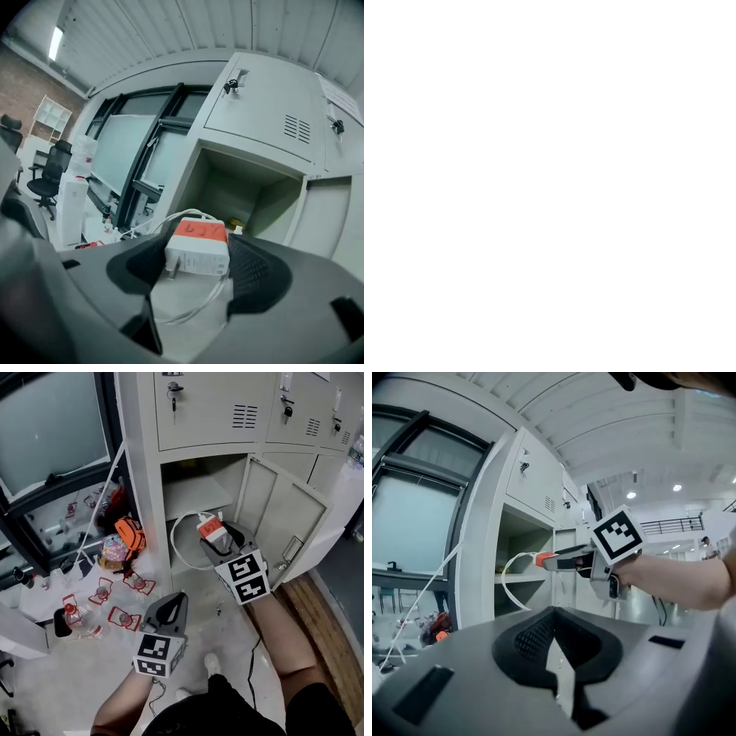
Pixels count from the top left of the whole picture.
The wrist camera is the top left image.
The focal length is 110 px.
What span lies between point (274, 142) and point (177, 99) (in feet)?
5.349

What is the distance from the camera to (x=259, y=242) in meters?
0.057

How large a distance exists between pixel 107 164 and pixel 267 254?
2121 mm

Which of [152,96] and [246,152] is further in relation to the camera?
[152,96]

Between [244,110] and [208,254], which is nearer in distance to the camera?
[208,254]

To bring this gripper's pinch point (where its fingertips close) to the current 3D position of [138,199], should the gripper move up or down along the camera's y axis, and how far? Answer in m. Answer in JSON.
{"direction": "down", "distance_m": 0.184}

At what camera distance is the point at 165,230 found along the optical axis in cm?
24.4

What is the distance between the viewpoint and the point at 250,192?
509 mm

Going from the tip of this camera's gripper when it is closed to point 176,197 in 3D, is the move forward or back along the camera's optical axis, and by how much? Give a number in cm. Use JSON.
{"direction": "forward", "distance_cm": 13.2}

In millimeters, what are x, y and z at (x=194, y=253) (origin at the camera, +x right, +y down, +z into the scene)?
(9, 57, 76)

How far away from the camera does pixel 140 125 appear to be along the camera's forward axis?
149.0 centimetres

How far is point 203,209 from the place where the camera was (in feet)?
1.973

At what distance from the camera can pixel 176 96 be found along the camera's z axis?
129.8 centimetres

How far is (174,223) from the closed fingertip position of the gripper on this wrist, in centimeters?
17.9

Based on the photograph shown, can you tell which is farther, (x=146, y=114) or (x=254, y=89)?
(x=146, y=114)

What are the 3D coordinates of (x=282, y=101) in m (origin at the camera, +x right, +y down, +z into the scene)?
(0.242, -0.206, 0.159)

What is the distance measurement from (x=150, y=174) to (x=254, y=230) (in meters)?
1.170

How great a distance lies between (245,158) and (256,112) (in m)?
0.116

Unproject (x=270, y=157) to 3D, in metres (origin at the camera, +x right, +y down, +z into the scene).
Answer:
(0.171, -0.050, 0.163)

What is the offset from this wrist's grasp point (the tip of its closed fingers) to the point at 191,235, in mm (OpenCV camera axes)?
(0, -2, -12)

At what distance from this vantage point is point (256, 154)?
0.176 m

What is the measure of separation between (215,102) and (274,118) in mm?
152

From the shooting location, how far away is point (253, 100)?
7.52 inches

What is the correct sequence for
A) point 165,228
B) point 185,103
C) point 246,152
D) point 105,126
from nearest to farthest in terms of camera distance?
point 246,152
point 165,228
point 185,103
point 105,126

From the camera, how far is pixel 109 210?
4.201 feet

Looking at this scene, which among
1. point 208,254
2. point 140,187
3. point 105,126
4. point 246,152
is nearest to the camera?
point 208,254

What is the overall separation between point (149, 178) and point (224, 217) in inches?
38.35
